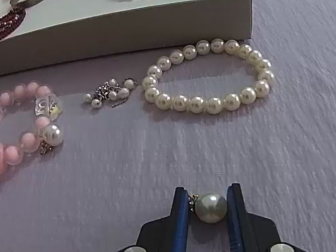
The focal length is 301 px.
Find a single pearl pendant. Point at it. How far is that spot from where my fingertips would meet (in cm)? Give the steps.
Where the fingertips would meet: pixel (210, 204), depth ≈ 12.9 cm
Single pearl pendant: pixel (211, 207), depth ≈ 12.1 cm
Forward = object depth - fingertip depth = 12.1 - 12.9 = -0.8 cm
Right of the fingertips ≈ 0.0 cm
Down from the fingertips ≈ -0.1 cm
Distance = √(forward² + right² + down²) = √((-0.8)² + 0.0² + (-0.1)²) = 0.8 cm
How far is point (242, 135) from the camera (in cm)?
15.0
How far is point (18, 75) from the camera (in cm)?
20.8
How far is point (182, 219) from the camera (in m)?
0.095
